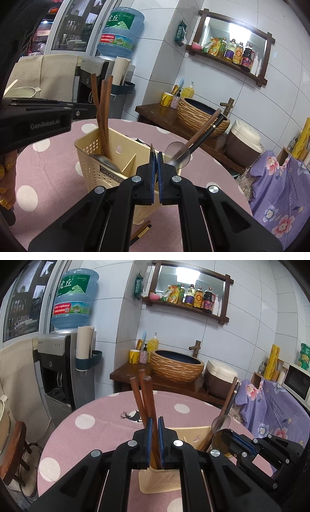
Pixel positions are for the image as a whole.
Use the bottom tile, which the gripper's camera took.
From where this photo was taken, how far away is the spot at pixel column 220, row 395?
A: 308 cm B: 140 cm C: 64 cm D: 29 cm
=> C
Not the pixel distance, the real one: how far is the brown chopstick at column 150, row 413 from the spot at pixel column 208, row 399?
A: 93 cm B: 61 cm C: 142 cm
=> B
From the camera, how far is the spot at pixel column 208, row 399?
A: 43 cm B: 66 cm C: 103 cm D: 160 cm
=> B
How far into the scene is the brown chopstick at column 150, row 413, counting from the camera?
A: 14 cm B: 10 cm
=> A
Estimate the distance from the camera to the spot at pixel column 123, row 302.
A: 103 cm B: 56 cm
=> B
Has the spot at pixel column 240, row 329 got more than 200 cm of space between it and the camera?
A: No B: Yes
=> A
